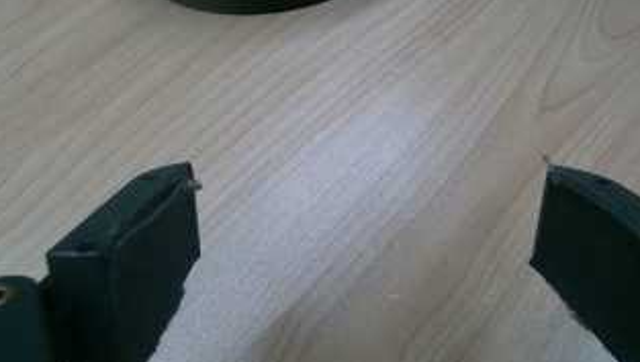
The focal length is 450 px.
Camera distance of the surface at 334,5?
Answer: Approximately 191 millimetres
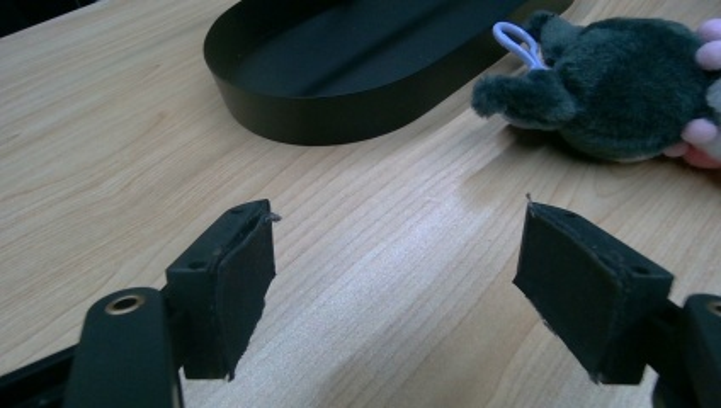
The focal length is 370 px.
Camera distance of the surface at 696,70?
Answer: Approximately 138 millimetres
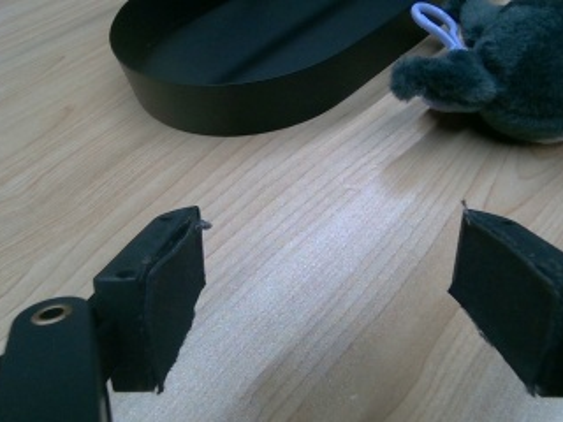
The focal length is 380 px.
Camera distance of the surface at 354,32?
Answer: Approximately 237 millimetres
